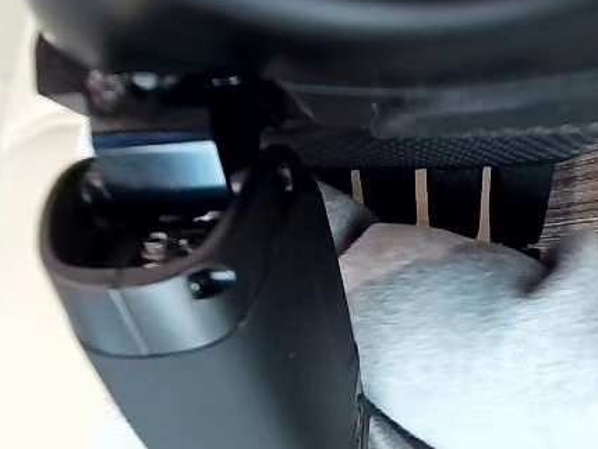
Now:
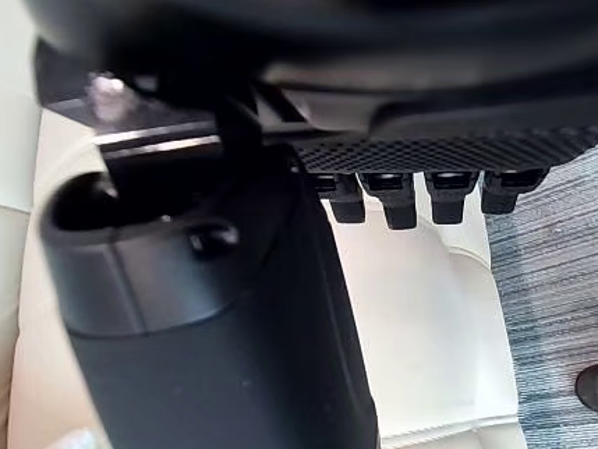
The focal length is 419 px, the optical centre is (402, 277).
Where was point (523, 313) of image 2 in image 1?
hidden
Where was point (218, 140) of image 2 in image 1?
on the gripper
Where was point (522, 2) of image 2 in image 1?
on the gripper
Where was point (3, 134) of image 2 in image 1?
out of view
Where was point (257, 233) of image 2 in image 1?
on the gripper
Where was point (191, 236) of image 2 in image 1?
on the gripper
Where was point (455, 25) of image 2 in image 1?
on the gripper
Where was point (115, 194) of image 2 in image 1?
on the gripper
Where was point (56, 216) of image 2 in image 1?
on the gripper
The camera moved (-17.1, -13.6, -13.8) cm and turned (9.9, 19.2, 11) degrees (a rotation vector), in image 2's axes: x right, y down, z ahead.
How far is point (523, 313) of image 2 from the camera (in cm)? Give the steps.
Match in image 1: hidden, so can't triangulate
Depth ≈ 61.1 cm
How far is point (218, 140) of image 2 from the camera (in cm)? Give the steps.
Match in image 1: it moves with the camera, so can't triangulate
Depth ≈ 4.8 cm
